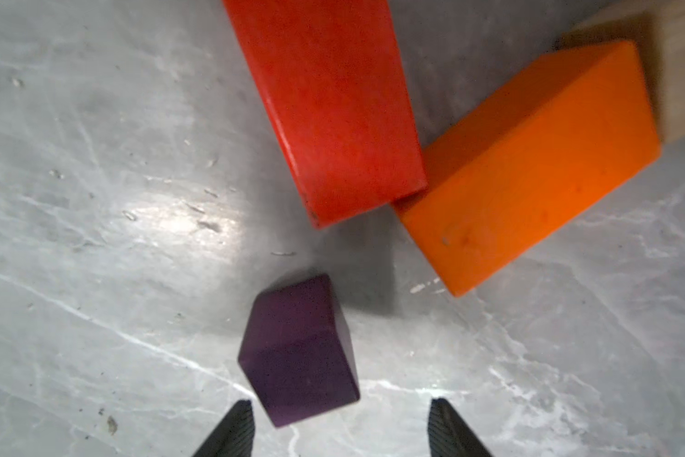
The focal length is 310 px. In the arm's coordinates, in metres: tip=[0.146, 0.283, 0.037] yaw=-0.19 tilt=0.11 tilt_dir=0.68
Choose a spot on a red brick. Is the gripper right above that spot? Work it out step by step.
Red brick: pixel (327, 93)
Going straight down, the gripper lands at: (329, 418)
Offset right in the picture ≈ -0.001 m
Offset up in the picture ≈ 0.085 m
Picture right, in the arm's axes = (cos(yaw), sin(yaw)) = (cos(-0.19), sin(-0.19)) = (0.982, -0.189)
Picture up, in the arm's axes = (-sin(yaw), cos(yaw)) = (0.189, 0.982)
Move = offset right × picture right + offset up × picture up = -0.001 × (0.982, -0.189) + 0.085 × (0.189, 0.982) = (0.015, 0.084) m
Goal = tip + move = (0.146, 0.283) + (0.015, 0.084) = (0.161, 0.367) m
Length of the move = √(0.015² + 0.084²) = 0.085 m
Lined up (within 0.02 m)? 0.085 ≥ 0.02, so no
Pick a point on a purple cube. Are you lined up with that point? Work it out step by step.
Purple cube: pixel (297, 354)
Going straight down, the gripper lands at: (329, 418)
Offset right in the picture ≈ -0.008 m
Offset up in the picture ≈ 0.023 m
Picture right, in the arm's axes = (cos(yaw), sin(yaw)) = (cos(-0.19), sin(-0.19)) = (0.982, -0.189)
Picture up, in the arm's axes = (-sin(yaw), cos(yaw)) = (0.189, 0.982)
Move = offset right × picture right + offset up × picture up = -0.008 × (0.982, -0.189) + 0.023 × (0.189, 0.982) = (-0.004, 0.024) m
Goal = tip + move = (0.146, 0.283) + (-0.004, 0.024) = (0.142, 0.307) m
Length of the move = √((-0.004)² + 0.024²) = 0.024 m
Lined up (within 0.02 m)? 0.024 ≥ 0.02, so no
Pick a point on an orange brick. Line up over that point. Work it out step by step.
Orange brick: pixel (531, 164)
Going straight down, the gripper lands at: (329, 418)
Offset right in the picture ≈ 0.050 m
Offset up in the picture ≈ 0.071 m
Picture right, in the arm's axes = (cos(yaw), sin(yaw)) = (cos(-0.19), sin(-0.19)) = (0.982, -0.189)
Picture up, in the arm's axes = (-sin(yaw), cos(yaw)) = (0.189, 0.982)
Move = offset right × picture right + offset up × picture up = 0.050 × (0.982, -0.189) + 0.071 × (0.189, 0.982) = (0.063, 0.060) m
Goal = tip + move = (0.146, 0.283) + (0.063, 0.060) = (0.209, 0.343) m
Length of the move = √(0.063² + 0.060²) = 0.087 m
Lined up before moving (within 0.02 m)? 0.087 ≥ 0.02, so no
